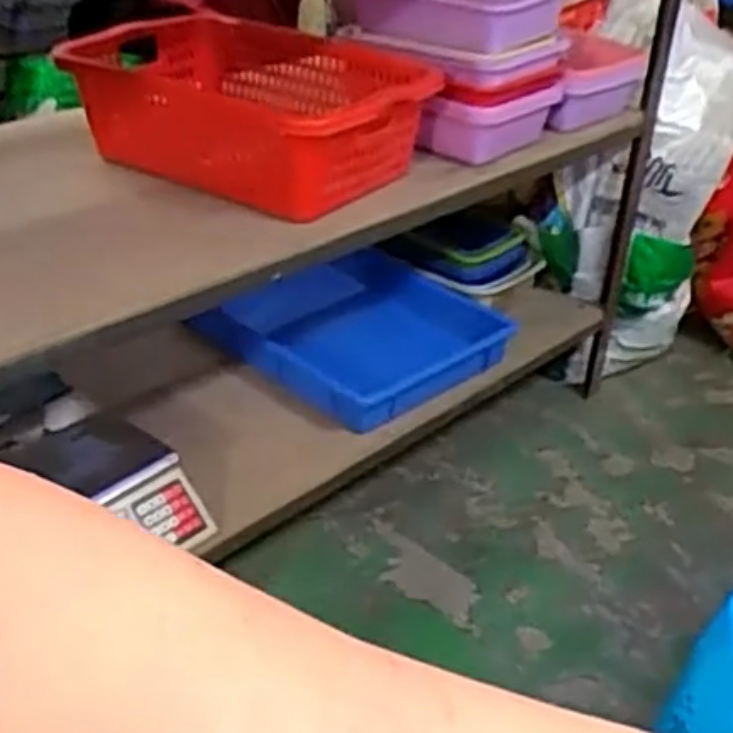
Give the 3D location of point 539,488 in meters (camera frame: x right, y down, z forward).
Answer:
(0.304, 0.215, 1.705)

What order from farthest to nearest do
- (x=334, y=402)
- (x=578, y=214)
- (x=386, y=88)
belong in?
1. (x=578, y=214)
2. (x=334, y=402)
3. (x=386, y=88)

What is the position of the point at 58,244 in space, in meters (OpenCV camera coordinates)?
(-0.391, -0.155, 1.278)

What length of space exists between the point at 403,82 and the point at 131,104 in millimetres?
337

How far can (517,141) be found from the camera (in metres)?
1.428

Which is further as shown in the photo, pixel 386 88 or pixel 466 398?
pixel 466 398

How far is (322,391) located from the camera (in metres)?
1.505

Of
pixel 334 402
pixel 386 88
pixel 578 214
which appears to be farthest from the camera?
pixel 578 214

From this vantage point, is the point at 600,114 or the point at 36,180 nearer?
the point at 36,180

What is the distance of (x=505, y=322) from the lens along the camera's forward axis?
1.633m

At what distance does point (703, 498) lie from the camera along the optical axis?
170.1 cm

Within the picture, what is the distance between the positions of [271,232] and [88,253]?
240 millimetres

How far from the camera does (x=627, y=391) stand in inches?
77.51

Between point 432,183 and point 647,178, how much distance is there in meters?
0.575

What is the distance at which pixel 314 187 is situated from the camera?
117.0 centimetres

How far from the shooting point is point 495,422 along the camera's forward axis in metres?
1.814

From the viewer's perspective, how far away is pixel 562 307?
1872 millimetres

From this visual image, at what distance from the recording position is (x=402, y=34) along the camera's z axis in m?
1.354

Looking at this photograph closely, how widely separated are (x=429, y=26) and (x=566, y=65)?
0.677ft

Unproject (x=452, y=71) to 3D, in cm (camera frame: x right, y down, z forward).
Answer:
(11.3, -38.4, 127.5)

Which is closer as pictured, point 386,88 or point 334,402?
point 386,88

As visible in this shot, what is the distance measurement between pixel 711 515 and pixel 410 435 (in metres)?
0.571

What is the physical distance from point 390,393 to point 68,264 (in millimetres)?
502
